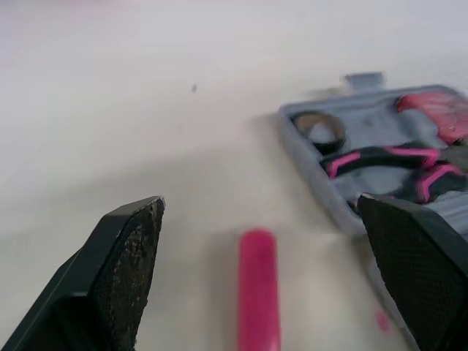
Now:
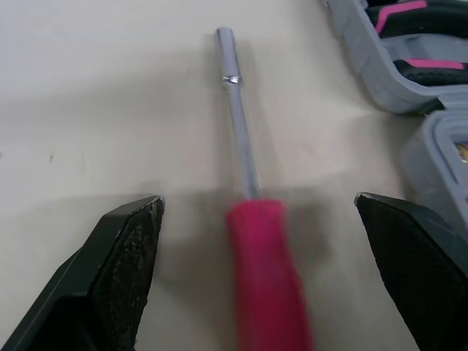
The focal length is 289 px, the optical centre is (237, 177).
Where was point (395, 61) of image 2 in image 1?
[347, 201]
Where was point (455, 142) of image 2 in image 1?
hidden
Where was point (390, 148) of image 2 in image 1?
[359, 263]
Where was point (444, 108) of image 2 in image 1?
hidden
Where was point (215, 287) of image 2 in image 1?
out of view
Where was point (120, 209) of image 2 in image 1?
on the gripper
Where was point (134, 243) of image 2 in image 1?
on the gripper
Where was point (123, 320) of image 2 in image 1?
on the gripper
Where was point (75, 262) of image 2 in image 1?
on the gripper
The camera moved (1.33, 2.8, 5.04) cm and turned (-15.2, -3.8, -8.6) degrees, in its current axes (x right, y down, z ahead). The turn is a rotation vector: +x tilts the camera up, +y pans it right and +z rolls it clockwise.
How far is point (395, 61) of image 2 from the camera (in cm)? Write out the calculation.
Same point in image 1: (347, 201)
Lens distortion: small
With the camera's turn undone = (347, 201) rotated by (15.2, 3.8, 8.6) degrees = (371, 142)
Disparity in y = 142 - 61 = 81 px
Pixels from centre = 142 - 177 = -35 px
Depth = (focal length * move down - pixels from centre * move ahead) / disparity = (289 * 2.8 - (-35) * 5.04) / 81 = (809.2 - (-176.4)) / 81 = 985.6 / 81 = 12.2 cm
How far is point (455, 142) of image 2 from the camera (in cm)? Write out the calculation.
Same point in image 1: hidden, so can't triangulate
Estimated depth: about 10.8 cm
